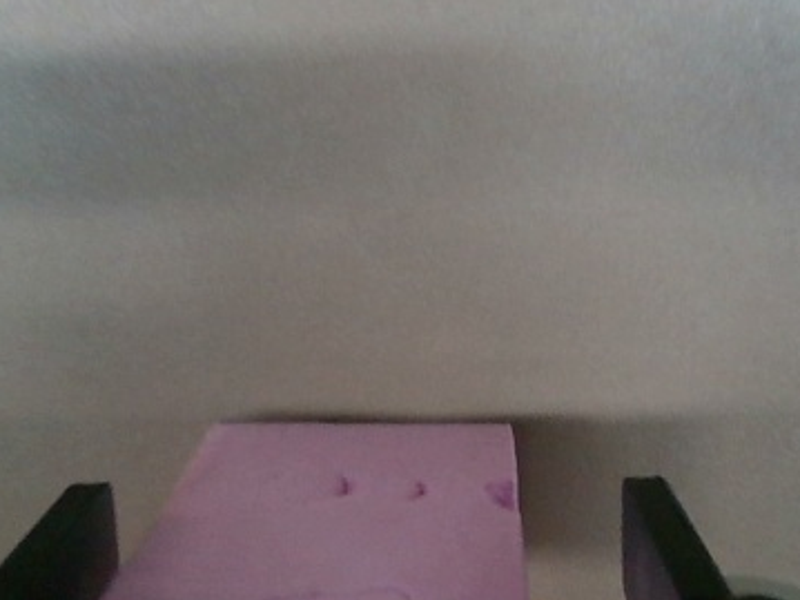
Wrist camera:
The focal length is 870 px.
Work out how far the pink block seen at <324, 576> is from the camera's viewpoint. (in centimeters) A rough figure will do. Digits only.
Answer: 13
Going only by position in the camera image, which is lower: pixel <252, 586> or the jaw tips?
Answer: pixel <252, 586>
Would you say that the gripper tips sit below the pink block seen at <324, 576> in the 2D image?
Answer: no
